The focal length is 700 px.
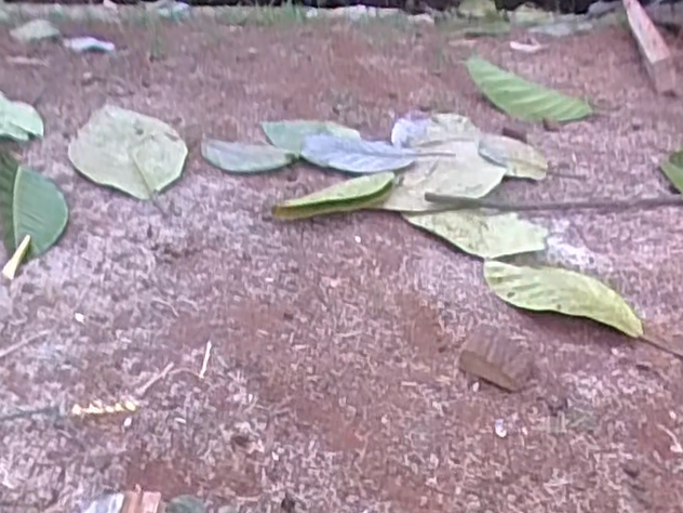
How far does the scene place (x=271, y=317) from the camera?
67.9 centimetres

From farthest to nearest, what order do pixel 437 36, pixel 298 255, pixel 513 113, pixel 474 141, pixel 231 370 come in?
pixel 437 36 > pixel 513 113 > pixel 474 141 > pixel 298 255 > pixel 231 370

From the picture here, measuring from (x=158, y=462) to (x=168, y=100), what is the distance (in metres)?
0.660

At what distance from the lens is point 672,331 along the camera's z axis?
0.691 meters

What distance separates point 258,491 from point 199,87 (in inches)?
29.47

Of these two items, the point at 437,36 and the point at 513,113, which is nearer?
the point at 513,113

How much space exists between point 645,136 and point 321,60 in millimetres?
551

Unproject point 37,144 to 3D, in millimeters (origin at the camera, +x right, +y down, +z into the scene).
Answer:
(-400, -147, 917)

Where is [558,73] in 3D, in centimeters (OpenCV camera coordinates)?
(40.3, -34.0, 130.3)

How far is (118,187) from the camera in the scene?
831 millimetres

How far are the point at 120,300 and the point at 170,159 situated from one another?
0.256 metres

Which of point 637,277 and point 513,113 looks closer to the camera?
point 637,277

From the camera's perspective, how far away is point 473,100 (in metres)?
1.122

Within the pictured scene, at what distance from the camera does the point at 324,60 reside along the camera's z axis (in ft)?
4.041

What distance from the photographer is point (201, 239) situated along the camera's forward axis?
775mm

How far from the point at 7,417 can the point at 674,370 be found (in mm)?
581

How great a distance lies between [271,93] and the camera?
1095 millimetres

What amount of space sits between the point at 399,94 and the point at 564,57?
43.7 cm

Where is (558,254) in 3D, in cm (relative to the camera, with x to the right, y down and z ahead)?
(24.1, -0.2, 78.4)

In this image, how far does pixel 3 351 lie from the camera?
0.618 metres

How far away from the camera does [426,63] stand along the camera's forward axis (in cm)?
128.0

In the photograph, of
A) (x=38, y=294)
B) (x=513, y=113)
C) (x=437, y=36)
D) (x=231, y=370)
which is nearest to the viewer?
(x=231, y=370)

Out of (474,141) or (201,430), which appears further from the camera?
(474,141)
